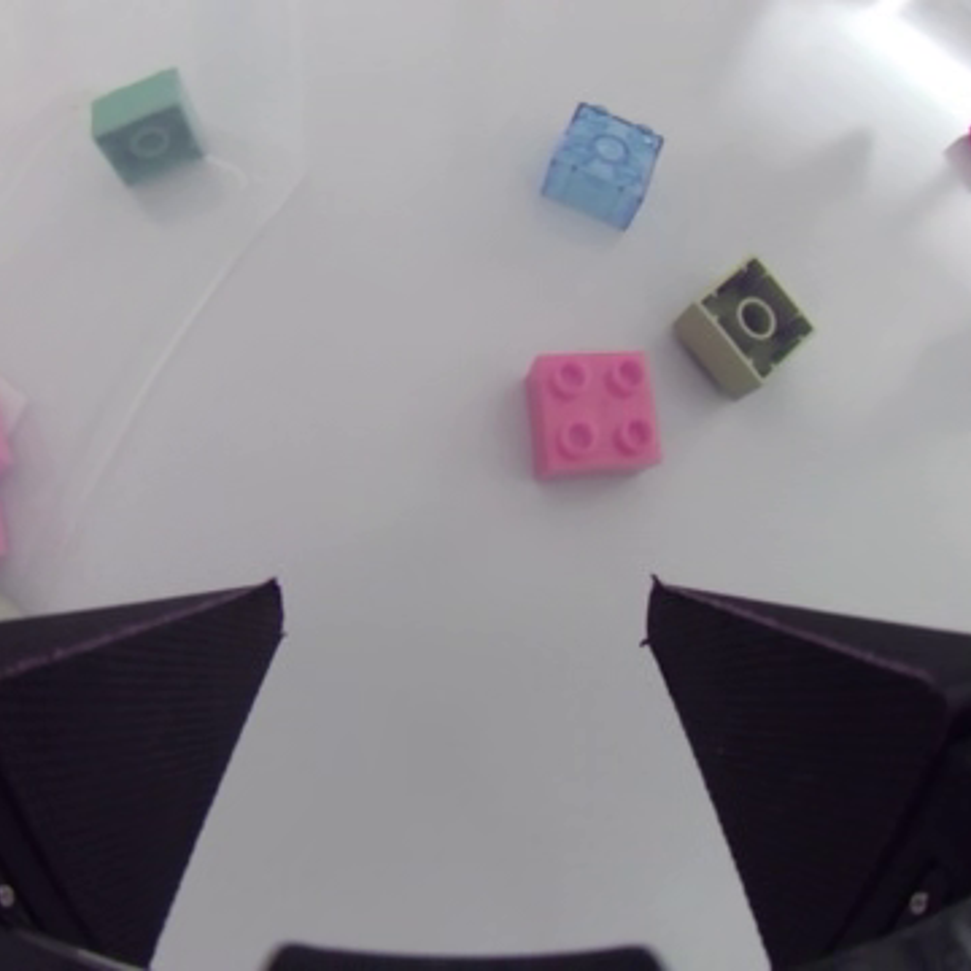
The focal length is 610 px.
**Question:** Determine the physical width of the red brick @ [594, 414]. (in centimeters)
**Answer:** About 3.4 cm.

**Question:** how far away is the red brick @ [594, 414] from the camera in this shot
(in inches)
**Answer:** About 6.3 in.

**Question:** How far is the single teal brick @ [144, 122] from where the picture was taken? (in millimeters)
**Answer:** About 164 mm.

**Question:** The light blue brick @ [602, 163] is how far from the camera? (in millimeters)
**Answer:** About 177 mm.

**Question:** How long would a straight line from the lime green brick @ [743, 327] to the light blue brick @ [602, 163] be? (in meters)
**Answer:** About 0.068 m.

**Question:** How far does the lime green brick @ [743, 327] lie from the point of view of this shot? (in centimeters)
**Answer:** About 16.4 cm.

